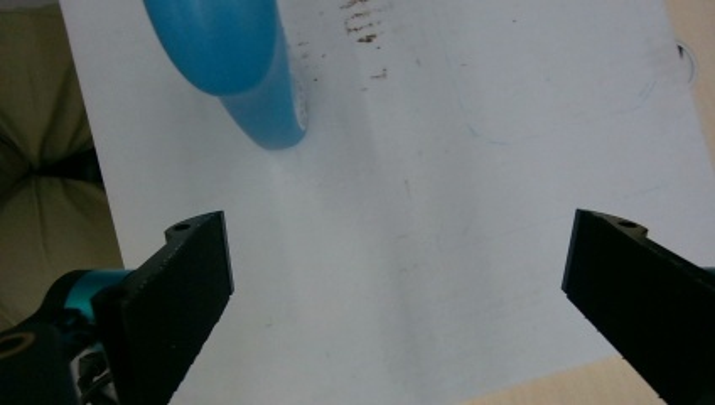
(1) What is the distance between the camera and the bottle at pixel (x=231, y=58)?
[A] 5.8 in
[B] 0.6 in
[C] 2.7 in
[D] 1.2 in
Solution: A
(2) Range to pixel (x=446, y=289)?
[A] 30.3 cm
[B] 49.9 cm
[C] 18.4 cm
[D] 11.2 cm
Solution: A
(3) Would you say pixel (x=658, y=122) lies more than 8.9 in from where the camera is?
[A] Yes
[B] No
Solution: A
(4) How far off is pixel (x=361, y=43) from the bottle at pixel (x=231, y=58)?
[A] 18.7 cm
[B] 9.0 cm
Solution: A
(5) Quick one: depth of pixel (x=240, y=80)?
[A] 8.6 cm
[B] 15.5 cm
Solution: B
